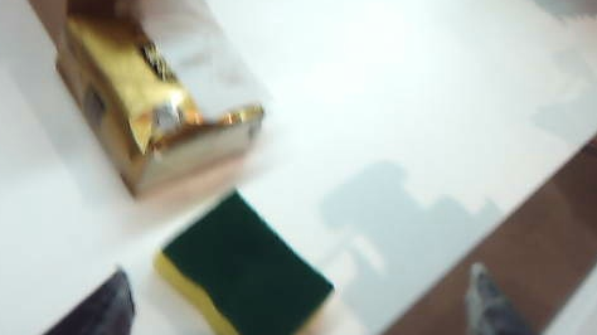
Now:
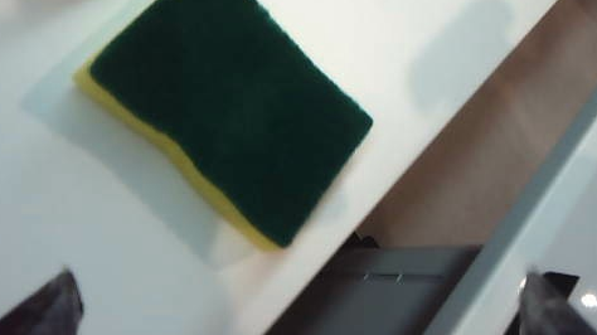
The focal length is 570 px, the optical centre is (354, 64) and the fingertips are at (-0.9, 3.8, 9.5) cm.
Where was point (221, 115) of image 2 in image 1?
[233, 279]
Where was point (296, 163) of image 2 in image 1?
[278, 309]
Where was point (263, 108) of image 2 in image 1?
[260, 276]
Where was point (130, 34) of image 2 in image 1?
[187, 233]
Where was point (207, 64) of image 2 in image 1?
[228, 251]
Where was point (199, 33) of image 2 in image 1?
[225, 233]
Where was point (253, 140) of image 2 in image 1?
[252, 294]
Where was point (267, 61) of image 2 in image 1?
[264, 251]
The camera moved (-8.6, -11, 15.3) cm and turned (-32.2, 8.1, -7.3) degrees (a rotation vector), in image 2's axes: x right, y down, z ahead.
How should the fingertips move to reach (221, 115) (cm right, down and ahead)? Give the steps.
Match in image 1: (233, 279)
Lens distortion: small
Corrected for the turn = (233, 279) rotated by (32.2, -8.1, 7.3) degrees = (144, -73)
Disparity in y = -73 − 115 = -188 px
Pixels from centre = -73 − 64 = -137 px
Depth = (focal length × move down − pixels from centre × move ahead) ÷ disparity = (570 × (-11) − (-137) × 15.3) ÷ (-188) = (-6270 − (-2096.1)) ÷ (-188) = -4173.9 ÷ (-188) = 22.2 cm
Right of the camera = (x − centre x) × depth ÷ focal length = (221 − 354) × 22.2 ÷ 570 = -5.2 cm
Down from the camera = (y − centre y) × depth ÷ focal length = (115 − 64) × 22.2 ÷ 570 = 2.0 cm
From the fingertips = (right, down, depth) − fingertips = (-5.2, 2.0, 22.2) − (-0.9, 3.8, 9.5) = (-4.3, -1.8, 12.7) cm
Between the fingers? no
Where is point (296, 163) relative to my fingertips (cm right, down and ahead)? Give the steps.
Match in image 1: (278, 309)
Lens distortion: small
Corrected for the turn = (278, 309) rotated by (32.2, -8.1, 7.3) degrees = (191, -40)
Disparity in y = -40 − 163 = -203 px
Pixels from centre = -40 − 64 = -104 px
Depth = (focal length × move down − pixels from centre × move ahead) ÷ disparity = (570 × (-11) − (-104) × 15.3) ÷ (-203) = (-6270 − (-1591.2)) ÷ (-203) = -4678.8 ÷ (-203) = 23.0 cm
Right of the camera = (x − centre x) × depth ÷ focal length = (296 − 354) × 23.0 ÷ 570 = -2.3 cm
Down from the camera = (y − centre y) × depth ÷ focal length = (163 − 64) × 23.0 ÷ 570 = 4.0 cm
From the fingertips = (right, down, depth) − fingertips = (-2.3, 4.0, 23.0) − (-0.9, 3.8, 9.5) = (-1.4, 0.2, 13.5) cm
Between the fingers? no
